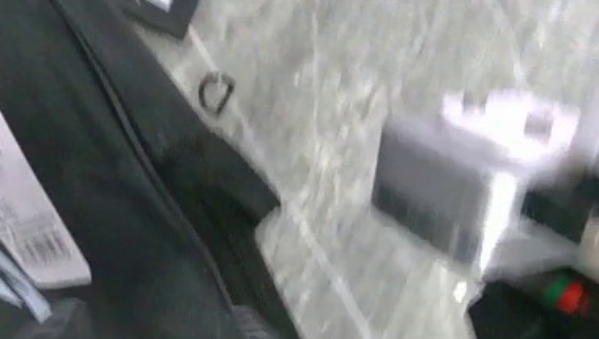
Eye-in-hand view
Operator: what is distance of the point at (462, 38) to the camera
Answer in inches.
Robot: 20.5 inches
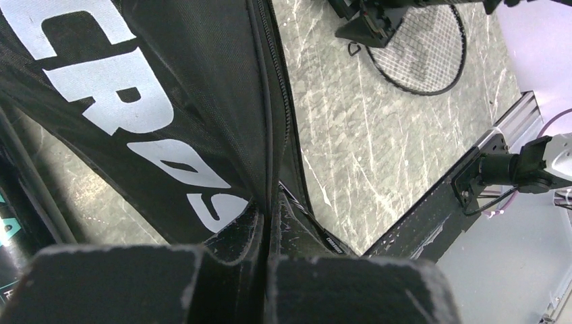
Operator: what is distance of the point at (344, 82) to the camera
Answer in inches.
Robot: 17.7 inches
